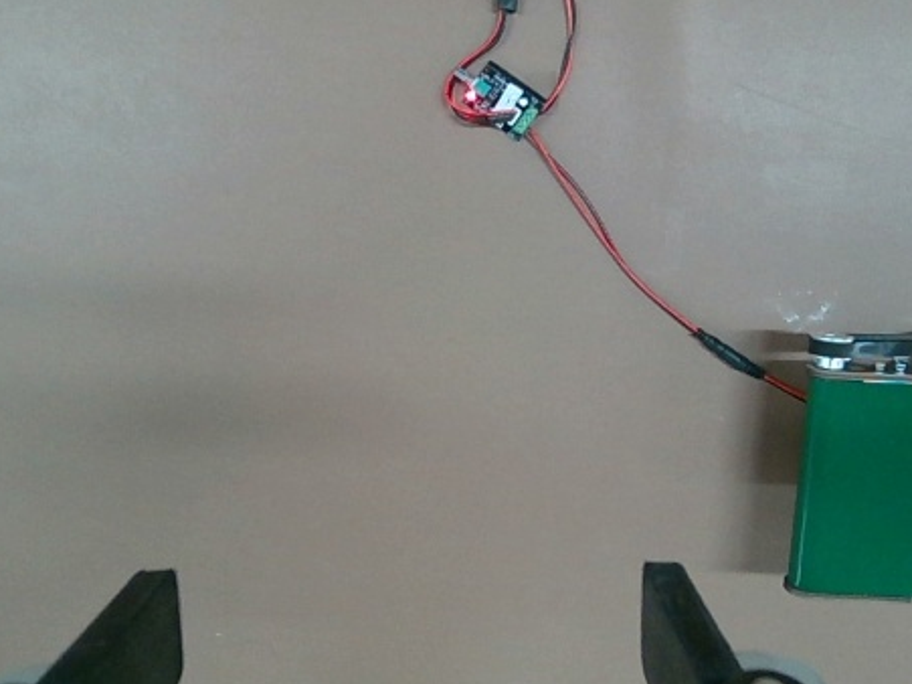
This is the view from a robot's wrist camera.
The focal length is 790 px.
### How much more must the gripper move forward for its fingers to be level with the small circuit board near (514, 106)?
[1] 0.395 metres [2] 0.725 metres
[1] 0.395 metres

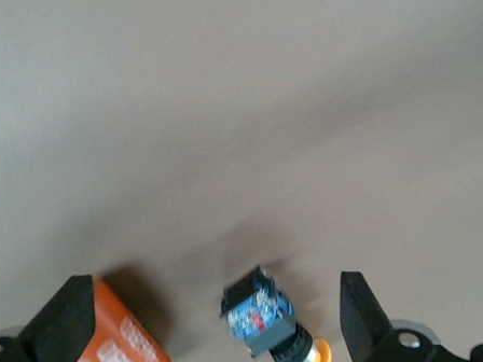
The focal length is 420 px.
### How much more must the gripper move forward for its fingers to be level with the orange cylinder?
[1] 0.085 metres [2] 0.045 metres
[1] 0.085 metres

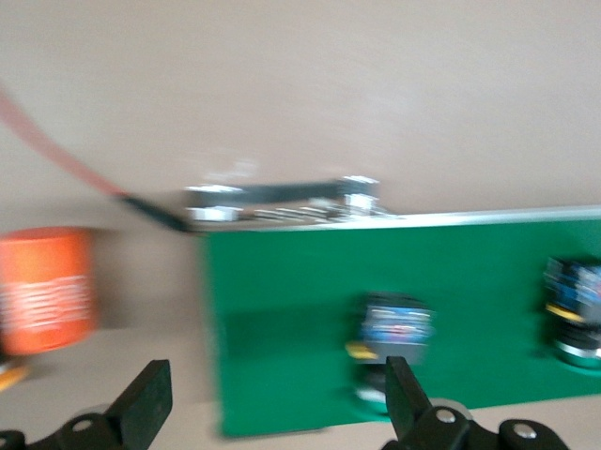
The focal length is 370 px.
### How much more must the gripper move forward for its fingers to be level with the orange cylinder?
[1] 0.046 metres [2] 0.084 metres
[2] 0.084 metres

